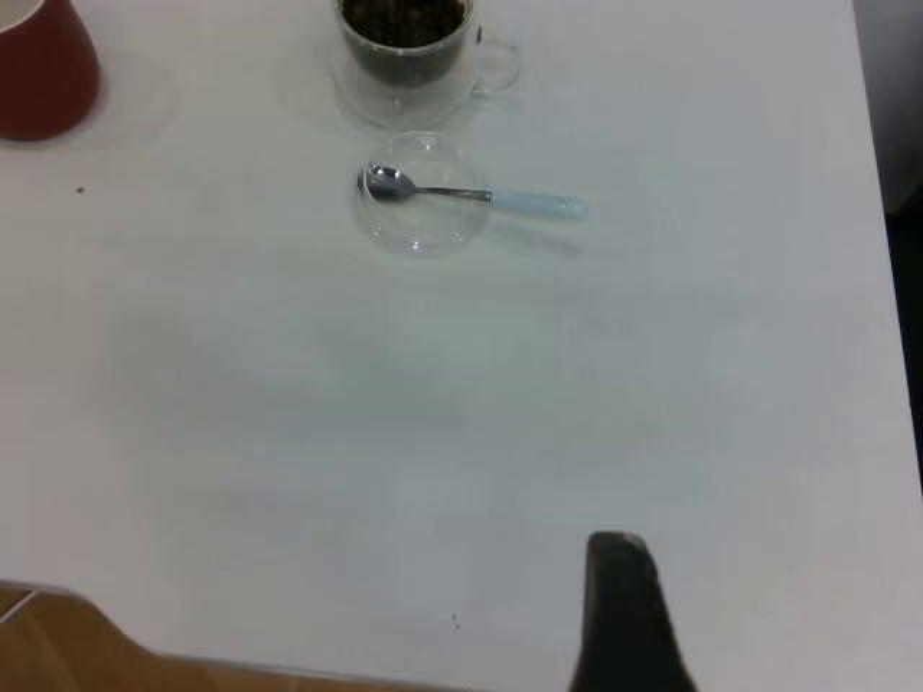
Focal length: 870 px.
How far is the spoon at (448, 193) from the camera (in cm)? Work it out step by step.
Real size ≈ 14.0 cm
Edges: (365, 180), (581, 216)
Apparent size = √((581 − 365)² + (216 − 180)²) = 219 px
Depth = focal length × real size / apparent size = 870 × 14.0 / 219 = 55.6 cm
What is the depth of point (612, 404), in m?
0.506
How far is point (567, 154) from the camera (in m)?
0.585
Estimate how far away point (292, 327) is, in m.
0.517
